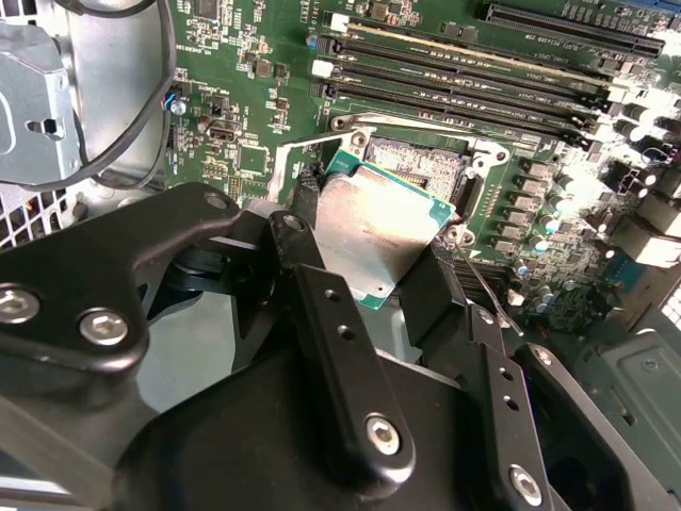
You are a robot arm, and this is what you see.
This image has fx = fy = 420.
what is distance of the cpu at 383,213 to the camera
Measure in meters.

approximately 0.147 meters

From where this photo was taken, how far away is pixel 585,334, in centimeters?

approximately 31.1 centimeters

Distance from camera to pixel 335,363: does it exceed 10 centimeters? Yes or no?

no

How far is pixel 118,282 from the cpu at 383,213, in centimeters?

approximately 9.3 centimeters

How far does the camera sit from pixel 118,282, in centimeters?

approximately 7.2 centimeters

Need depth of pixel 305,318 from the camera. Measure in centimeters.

approximately 8.3 centimeters

